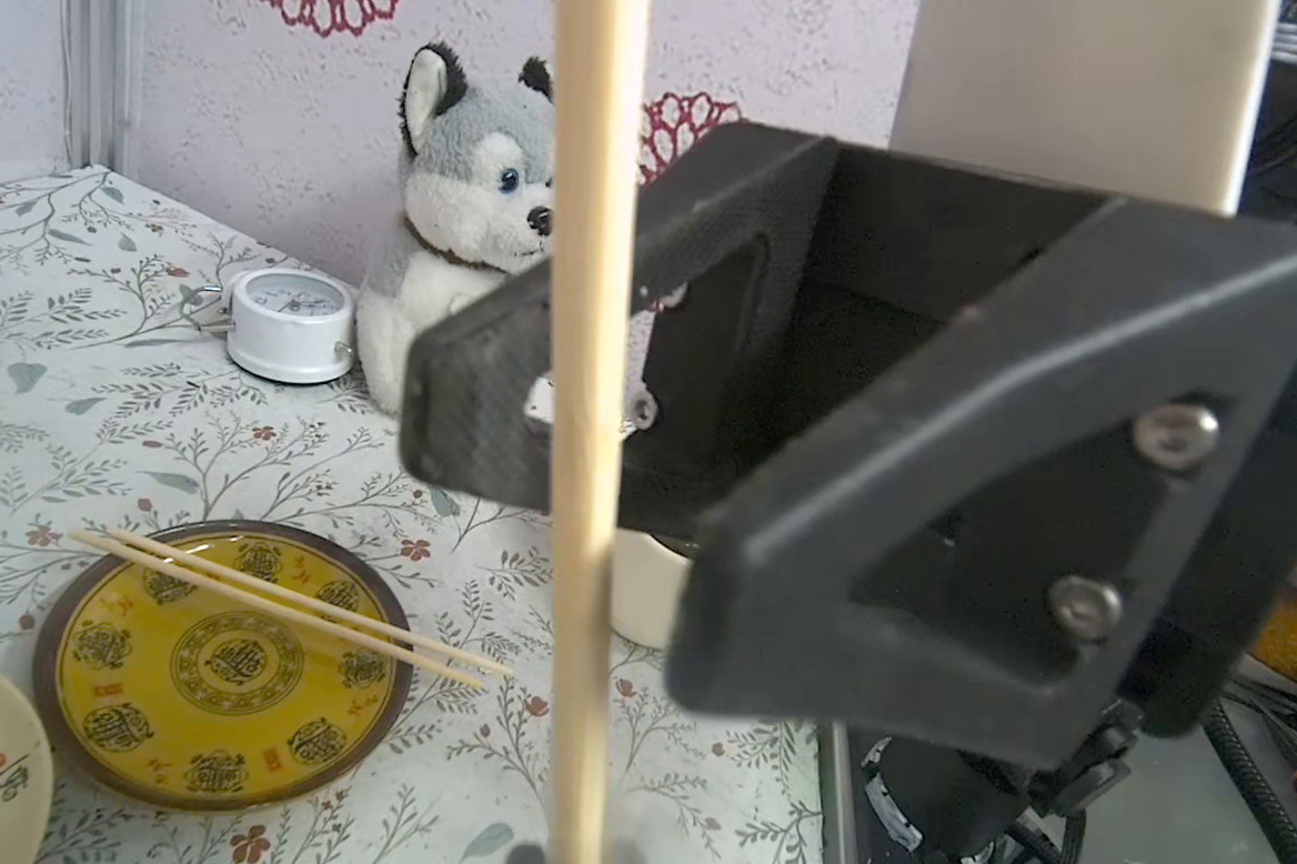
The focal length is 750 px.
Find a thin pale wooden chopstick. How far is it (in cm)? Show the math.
Position in the image: (150, 544)
Endpoints: (104, 531), (513, 673)
Size in the image = √((513 - 104)² + (673 - 531)²) = 433 px
True size ≈ 20.4 cm
Distance = focal length × true size / size in the image = 750 × 20.4 / 433 = 35.3 cm
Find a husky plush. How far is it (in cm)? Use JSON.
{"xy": [476, 166], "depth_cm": 46.3}
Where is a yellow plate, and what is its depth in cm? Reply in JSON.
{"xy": [217, 706], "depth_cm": 32.3}
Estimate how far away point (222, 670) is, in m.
0.338
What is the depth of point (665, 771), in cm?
37.4
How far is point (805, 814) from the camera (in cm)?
38.1
